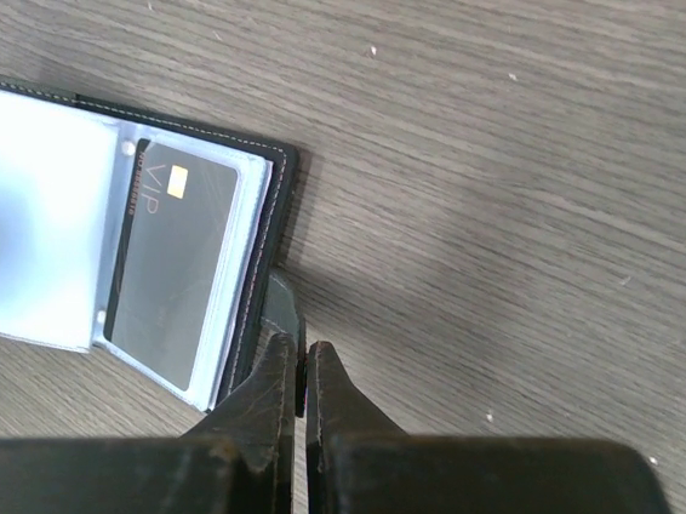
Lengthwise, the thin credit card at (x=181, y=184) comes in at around 3.3 inches.
